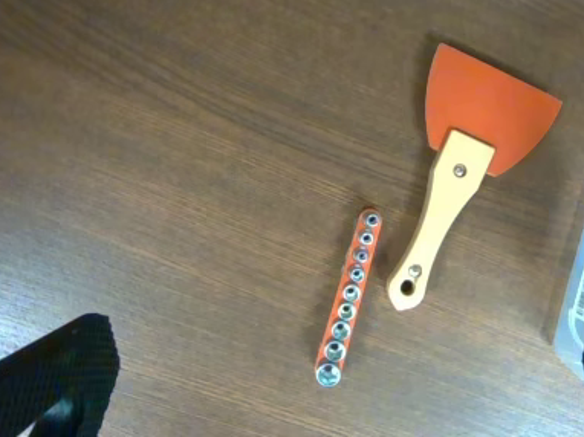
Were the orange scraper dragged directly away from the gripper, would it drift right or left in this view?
right
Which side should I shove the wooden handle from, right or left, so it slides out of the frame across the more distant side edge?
right
